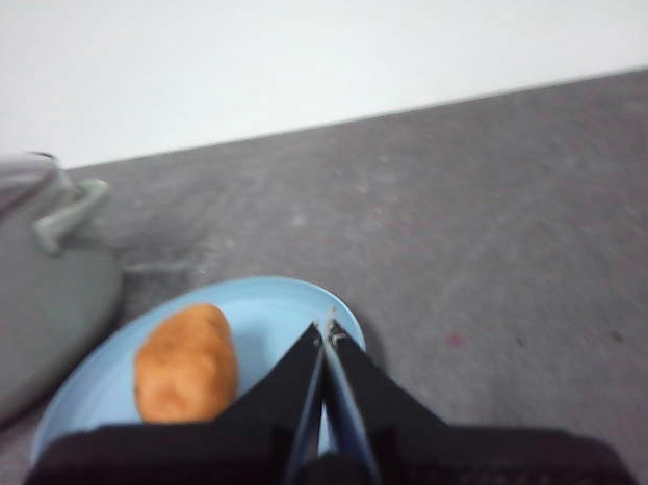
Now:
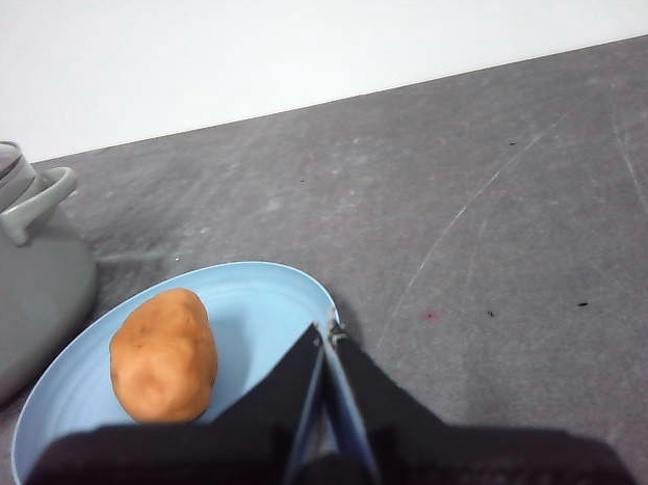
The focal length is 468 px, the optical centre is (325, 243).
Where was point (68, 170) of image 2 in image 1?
[103, 185]
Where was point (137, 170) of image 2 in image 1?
[167, 181]
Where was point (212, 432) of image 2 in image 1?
on the gripper
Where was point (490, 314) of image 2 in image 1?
[519, 342]
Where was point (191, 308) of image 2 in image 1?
[216, 325]
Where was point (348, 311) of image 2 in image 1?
[373, 331]
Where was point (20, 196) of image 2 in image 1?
[53, 205]
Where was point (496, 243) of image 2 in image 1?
[527, 269]
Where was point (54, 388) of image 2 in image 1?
[77, 397]
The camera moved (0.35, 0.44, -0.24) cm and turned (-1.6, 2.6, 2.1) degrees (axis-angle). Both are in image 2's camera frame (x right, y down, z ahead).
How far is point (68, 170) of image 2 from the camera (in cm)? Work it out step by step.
In image 1: (103, 185)
Lens distortion: small
Corrected for the turn = (103, 185) rotated by (1.6, -2.6, -2.1) degrees = (73, 179)
Disparity in y = 179 - 170 = 9 px, too small to triangulate
Depth by eye ~ 34.0 cm
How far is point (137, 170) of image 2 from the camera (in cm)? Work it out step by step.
In image 1: (167, 181)
Lens distortion: small
Corrected for the turn = (167, 181) rotated by (1.6, -2.6, -2.1) degrees = (140, 173)
Disparity in x = 140 - 137 = 3 px, too small to triangulate
Depth by eye ~ 70.4 cm
